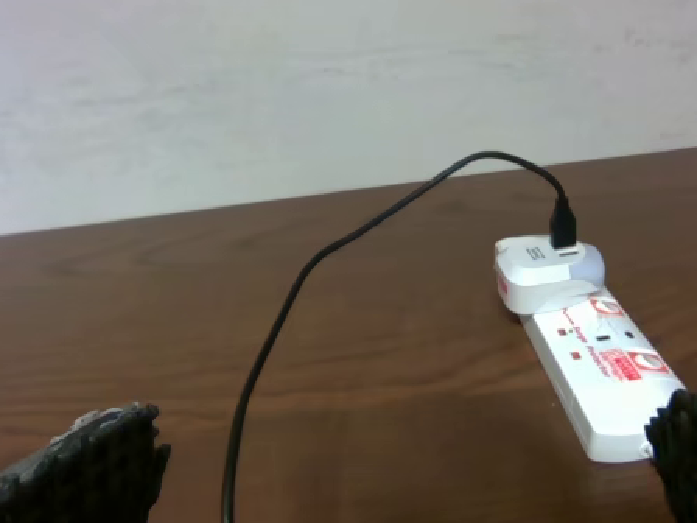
Q: Given 20 centimetres, is point (324, 290) nearer the camera than that?
A: no
Q: So is point (325, 452) further from the camera than 10 centimetres, would you say?
A: yes
Q: Depth to point (31, 64), please. Write numbers in words.
A: fifty-five centimetres
Q: Need to know how much deeper point (58, 327) is than point (638, 403). Write numbers in words.
A: twenty centimetres
